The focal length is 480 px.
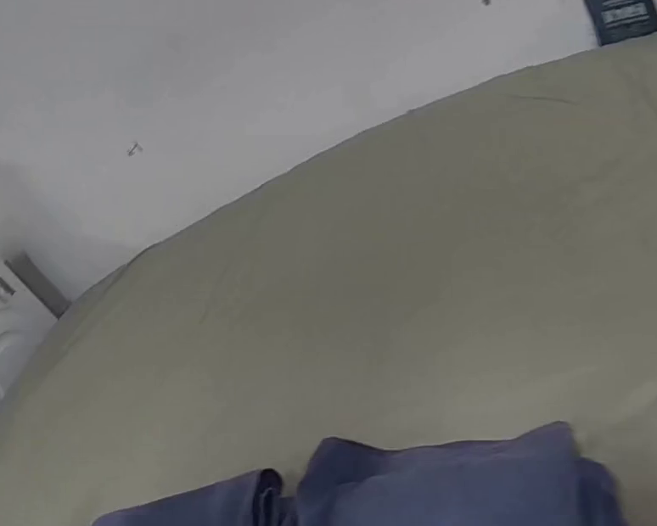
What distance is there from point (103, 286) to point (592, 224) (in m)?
1.244

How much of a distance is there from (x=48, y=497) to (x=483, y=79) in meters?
1.198

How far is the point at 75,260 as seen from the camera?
1561 mm

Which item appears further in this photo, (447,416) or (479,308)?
(479,308)

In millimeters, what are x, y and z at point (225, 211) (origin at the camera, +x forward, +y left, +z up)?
(1148, 243, 129)

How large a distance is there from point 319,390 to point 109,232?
4.311ft

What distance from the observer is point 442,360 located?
34.5 centimetres

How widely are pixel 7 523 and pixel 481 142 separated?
0.875 m

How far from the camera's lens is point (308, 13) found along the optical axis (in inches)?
42.93

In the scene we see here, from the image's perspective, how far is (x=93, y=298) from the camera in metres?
1.263

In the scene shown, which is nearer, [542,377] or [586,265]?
[542,377]

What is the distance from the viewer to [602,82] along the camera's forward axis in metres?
0.668

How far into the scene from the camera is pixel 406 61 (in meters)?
1.117

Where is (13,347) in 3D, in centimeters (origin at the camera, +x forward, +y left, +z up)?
(131.5, 99.7, -19.6)

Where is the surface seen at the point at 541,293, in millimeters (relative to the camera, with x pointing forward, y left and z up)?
(347, -162, -18)

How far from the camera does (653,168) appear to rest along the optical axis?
1.347 ft

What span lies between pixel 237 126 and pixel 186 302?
2.158ft

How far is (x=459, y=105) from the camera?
90.2 centimetres

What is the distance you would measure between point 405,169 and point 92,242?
46.57 inches

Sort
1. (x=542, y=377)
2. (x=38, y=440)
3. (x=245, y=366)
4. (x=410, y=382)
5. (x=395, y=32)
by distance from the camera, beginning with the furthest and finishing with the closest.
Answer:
(x=395, y=32)
(x=38, y=440)
(x=245, y=366)
(x=410, y=382)
(x=542, y=377)

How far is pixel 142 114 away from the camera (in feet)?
4.168

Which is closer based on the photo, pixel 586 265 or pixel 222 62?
pixel 586 265

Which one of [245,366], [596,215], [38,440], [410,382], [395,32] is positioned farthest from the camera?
[395,32]
